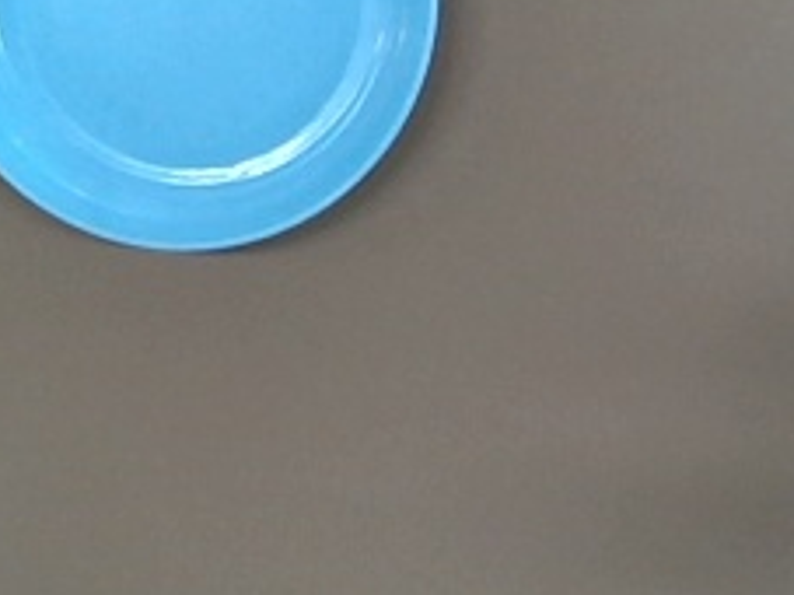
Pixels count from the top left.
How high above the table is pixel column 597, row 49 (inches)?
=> Its height is 0.0 inches.
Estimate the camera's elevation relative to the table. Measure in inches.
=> It's 21.5 inches up.
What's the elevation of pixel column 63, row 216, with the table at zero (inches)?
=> It's 0.7 inches up.
